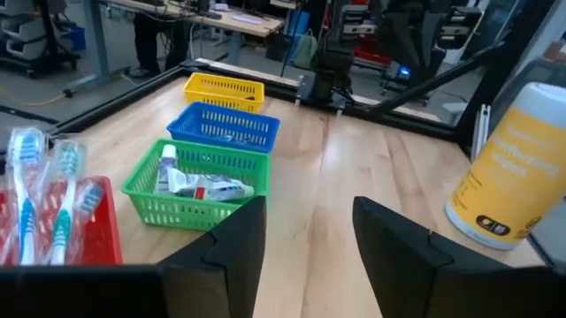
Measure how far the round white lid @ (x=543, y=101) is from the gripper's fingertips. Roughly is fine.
15 in
